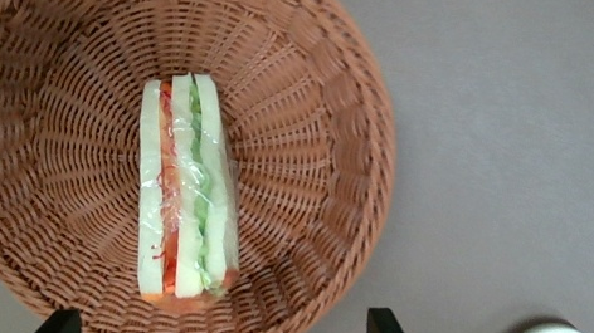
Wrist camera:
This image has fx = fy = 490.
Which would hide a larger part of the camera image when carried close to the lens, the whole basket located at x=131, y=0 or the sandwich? the whole basket
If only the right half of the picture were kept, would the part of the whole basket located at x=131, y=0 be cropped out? yes
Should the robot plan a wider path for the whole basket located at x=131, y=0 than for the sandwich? yes
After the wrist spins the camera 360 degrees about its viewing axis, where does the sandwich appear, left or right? left
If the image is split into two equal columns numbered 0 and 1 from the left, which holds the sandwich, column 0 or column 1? column 0
